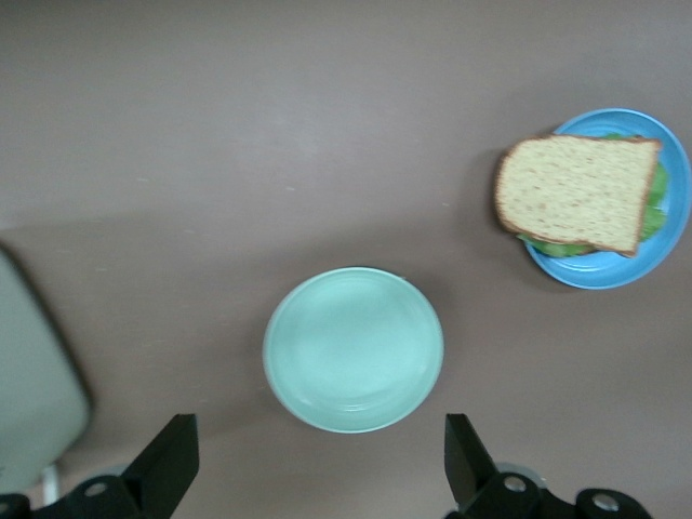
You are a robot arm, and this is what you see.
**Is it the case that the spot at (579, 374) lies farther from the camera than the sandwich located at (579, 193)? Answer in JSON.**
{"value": true}

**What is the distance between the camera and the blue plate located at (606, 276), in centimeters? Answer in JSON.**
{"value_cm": 48.7}

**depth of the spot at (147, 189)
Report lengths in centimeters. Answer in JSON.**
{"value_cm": 44.6}

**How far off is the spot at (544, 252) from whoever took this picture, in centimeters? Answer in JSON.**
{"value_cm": 46.9}

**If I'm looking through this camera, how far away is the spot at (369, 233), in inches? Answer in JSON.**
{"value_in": 18.6}

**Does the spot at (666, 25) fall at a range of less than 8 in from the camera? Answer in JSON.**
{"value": false}

